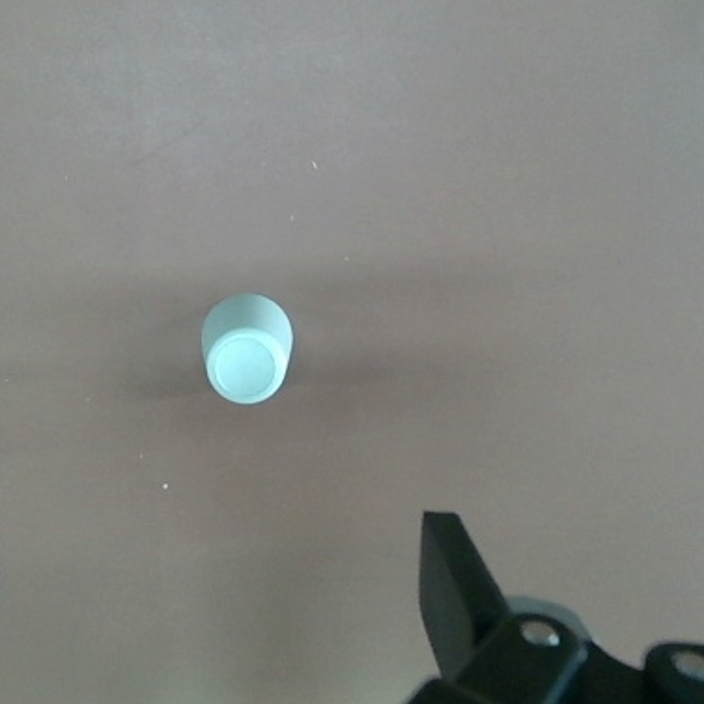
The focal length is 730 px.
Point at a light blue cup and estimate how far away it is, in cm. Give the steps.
Position in the image: (245, 329)
Opposite edges: (204, 349), (290, 349)
Apparent span = 290 - 204 = 86 px
Physical span ≈ 6.2 cm
Depth = focal length · physical span / apparent span = 730 · 6.2 / 86 = 52.6 cm
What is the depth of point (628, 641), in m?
0.64
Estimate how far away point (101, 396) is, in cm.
60.2
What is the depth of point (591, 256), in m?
0.59
